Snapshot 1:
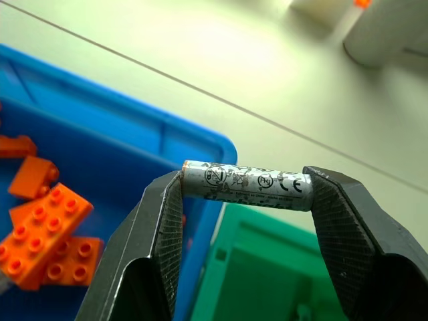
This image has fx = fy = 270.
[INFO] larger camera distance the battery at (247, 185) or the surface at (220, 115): surface at (220, 115)
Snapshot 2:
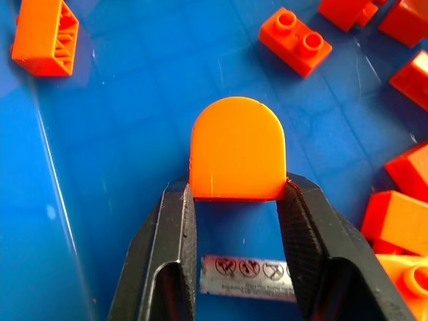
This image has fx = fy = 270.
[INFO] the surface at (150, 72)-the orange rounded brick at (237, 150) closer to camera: orange rounded brick at (237, 150)
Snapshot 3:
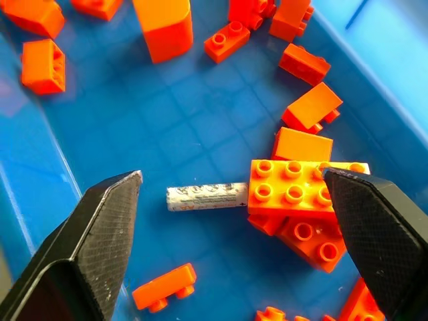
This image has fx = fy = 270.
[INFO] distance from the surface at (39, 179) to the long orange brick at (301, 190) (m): 0.129
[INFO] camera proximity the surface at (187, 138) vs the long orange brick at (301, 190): long orange brick at (301, 190)
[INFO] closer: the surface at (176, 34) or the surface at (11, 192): surface at (11, 192)
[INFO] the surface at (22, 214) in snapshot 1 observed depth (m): 0.182
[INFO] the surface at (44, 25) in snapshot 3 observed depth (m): 0.178
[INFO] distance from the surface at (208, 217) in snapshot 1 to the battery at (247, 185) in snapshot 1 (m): 0.080
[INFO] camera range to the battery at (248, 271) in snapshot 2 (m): 0.099
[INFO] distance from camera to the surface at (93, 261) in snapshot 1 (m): 0.181
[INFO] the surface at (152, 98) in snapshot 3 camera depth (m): 0.178
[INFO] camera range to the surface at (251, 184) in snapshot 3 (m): 0.138
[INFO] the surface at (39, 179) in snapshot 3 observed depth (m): 0.130
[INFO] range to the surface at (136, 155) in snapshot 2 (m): 0.118
